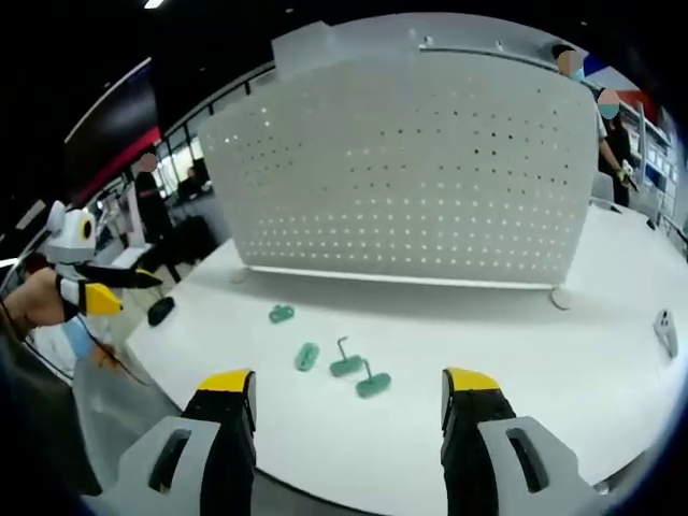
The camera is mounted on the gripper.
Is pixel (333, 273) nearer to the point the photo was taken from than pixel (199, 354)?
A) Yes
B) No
B) No
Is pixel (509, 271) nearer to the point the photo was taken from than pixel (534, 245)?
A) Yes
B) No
B) No
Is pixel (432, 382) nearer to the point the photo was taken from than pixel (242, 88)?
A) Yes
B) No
A) Yes
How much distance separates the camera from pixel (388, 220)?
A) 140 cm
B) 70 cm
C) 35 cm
C) 35 cm
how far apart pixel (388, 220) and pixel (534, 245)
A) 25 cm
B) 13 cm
A) 25 cm
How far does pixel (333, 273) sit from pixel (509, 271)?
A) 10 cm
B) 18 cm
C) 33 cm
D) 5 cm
C) 33 cm
